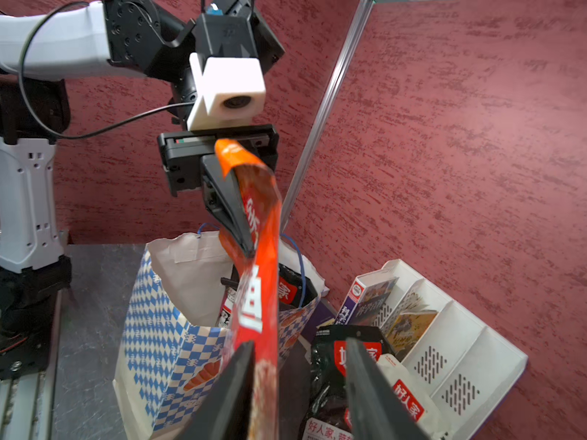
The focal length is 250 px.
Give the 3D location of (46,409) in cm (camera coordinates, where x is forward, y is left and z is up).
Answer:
(38.5, 37.6, -26.8)

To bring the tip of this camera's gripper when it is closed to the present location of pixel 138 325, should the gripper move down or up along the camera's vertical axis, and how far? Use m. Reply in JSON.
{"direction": "down", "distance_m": 0.094}

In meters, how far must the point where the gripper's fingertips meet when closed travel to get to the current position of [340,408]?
0.397

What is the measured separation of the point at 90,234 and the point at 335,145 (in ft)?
2.766

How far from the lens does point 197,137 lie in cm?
20.2

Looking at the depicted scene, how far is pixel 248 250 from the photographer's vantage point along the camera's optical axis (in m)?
0.192

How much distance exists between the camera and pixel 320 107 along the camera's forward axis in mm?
960

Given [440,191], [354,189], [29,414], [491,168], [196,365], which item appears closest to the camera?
[196,365]

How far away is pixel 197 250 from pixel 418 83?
28.80 inches

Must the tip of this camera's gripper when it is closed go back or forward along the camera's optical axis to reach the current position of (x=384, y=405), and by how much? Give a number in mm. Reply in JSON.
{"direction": "back", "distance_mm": 27}

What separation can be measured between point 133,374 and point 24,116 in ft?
1.195

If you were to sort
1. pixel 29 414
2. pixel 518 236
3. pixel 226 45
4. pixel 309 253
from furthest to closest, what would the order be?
pixel 309 253 → pixel 518 236 → pixel 29 414 → pixel 226 45

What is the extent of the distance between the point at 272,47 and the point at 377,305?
63.0cm

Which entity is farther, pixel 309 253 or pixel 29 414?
pixel 309 253

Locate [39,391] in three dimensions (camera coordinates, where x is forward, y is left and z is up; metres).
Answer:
(0.403, 0.404, -0.254)

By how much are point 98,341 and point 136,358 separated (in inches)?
7.75

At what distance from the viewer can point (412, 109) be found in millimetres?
717

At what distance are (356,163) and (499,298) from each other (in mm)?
527

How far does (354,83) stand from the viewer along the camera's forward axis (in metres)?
0.879

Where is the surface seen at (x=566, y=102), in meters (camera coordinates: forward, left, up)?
(0.486, -0.553, 0.222)

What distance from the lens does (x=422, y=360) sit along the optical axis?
67.2 centimetres

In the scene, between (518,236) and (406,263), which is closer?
(518,236)

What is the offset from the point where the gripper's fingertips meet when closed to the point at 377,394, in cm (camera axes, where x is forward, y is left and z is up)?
(-2.3, -2.3, 0.1)

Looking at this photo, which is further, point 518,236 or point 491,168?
point 491,168

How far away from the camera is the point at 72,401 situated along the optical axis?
40.4 centimetres

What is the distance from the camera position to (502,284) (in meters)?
0.555

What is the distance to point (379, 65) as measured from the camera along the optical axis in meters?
0.806
